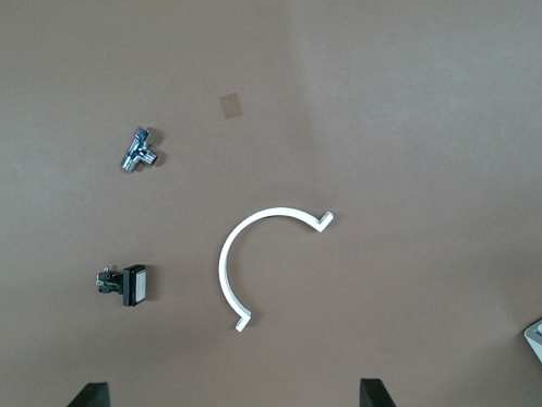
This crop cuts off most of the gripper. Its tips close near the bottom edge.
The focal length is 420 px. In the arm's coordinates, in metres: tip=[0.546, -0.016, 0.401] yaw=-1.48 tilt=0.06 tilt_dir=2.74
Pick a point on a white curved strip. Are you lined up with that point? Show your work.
White curved strip: at (288, 213)
Where the gripper would land: (265, 233)
Gap right in the picture ≈ 0.032 m
Gap up in the picture ≈ 0.027 m
Picture right, in the arm's axes = (cos(yaw), sin(yaw)) = (cos(-1.48), sin(-1.48)) = (0.091, -0.996)
Picture up, in the arm's axes = (-sin(yaw), cos(yaw)) = (0.996, 0.091)
Move = gap right × picture right + gap up × picture up = 0.032 × (0.091, -0.996) + 0.027 × (0.996, 0.091) = (0.030, -0.029) m
Target = tip + move = (0.546, -0.016) + (0.030, -0.029) = (0.576, -0.045) m
Distance to move = √(0.030² + (-0.029)²) = 0.042 m
Lined up (within 0.02 m)? 0.042 ≥ 0.02, so no
